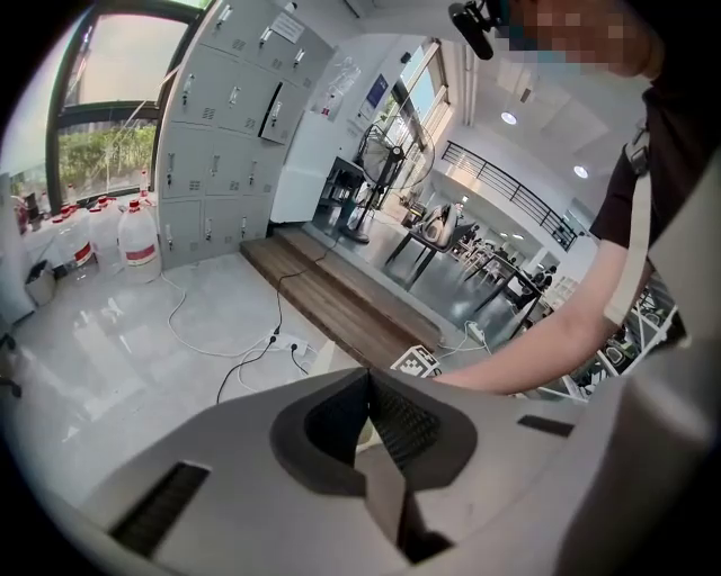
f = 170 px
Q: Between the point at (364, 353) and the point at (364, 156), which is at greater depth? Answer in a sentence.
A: Of the point at (364, 353) and the point at (364, 156), the more distant from the viewpoint is the point at (364, 156).
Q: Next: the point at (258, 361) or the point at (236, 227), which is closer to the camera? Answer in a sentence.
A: Looking at the point at (258, 361) and the point at (236, 227), what sits nearer the lens is the point at (258, 361).
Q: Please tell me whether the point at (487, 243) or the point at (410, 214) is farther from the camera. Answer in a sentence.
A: Between the point at (487, 243) and the point at (410, 214), the one lying at greater depth is the point at (410, 214).
